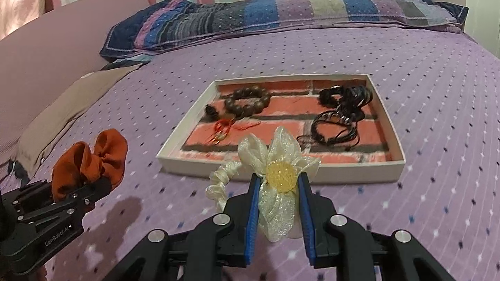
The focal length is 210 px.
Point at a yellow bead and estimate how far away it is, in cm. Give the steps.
Location: (277, 170)
Edges: (279, 192), (283, 161)
Size in the image = sqrt((283 - 279)**2 + (192 - 161)**2) = 31 px
Real size ~ 1.7 cm
Distance = focal length * real size / size in the image = 210 * 1.7 / 31 = 11.5 cm
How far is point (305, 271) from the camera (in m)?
0.167
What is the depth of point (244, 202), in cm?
8.8
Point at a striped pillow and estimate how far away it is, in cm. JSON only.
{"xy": [277, 14], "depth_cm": 90.9}
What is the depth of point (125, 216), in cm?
22.7
